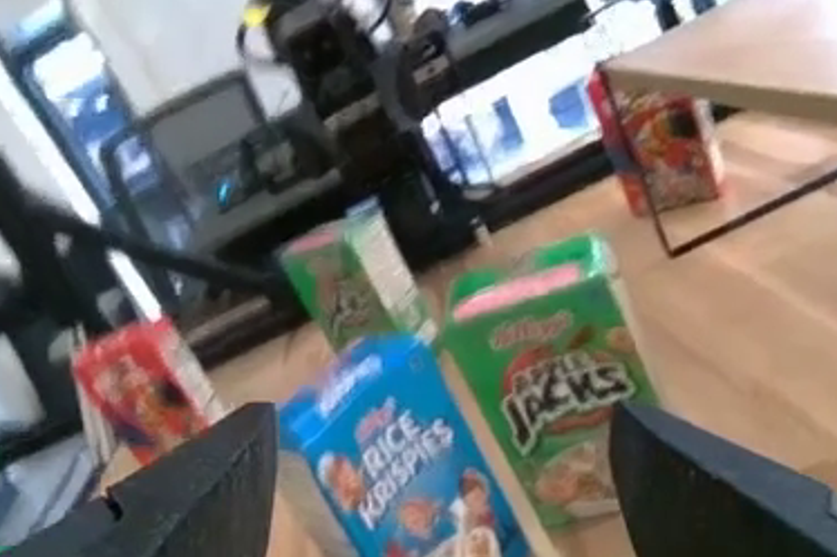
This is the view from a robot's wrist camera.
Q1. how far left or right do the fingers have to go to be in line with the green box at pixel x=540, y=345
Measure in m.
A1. About 0.055 m right.

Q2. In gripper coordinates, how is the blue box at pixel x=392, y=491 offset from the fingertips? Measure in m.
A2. Go 0.006 m left, 0.115 m down and 0.150 m forward.

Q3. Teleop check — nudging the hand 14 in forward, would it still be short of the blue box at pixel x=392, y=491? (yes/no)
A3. No.

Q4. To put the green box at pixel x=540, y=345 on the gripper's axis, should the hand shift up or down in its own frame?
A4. Move the gripper down.

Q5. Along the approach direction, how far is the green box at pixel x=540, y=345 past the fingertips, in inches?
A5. That'd be 7.0 in.

